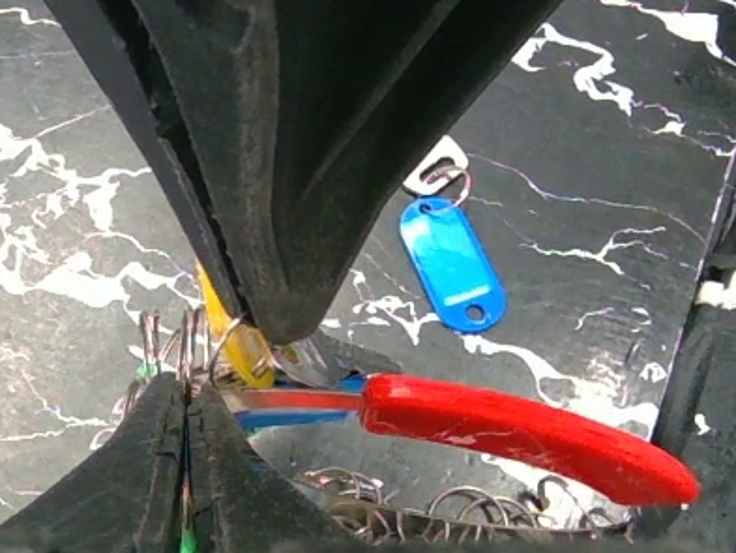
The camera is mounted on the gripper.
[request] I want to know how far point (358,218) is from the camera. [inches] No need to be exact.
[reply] Somewhere near 5 inches.
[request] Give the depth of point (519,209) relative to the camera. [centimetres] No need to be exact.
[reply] The camera is 29 centimetres from point (519,209).
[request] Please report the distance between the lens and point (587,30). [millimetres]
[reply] I'd say 319 millimetres.
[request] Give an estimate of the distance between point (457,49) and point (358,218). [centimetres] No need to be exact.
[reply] Around 3 centimetres.
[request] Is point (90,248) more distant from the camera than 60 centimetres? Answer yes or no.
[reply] no
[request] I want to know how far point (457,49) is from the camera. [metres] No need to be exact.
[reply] Estimated at 0.11 metres.
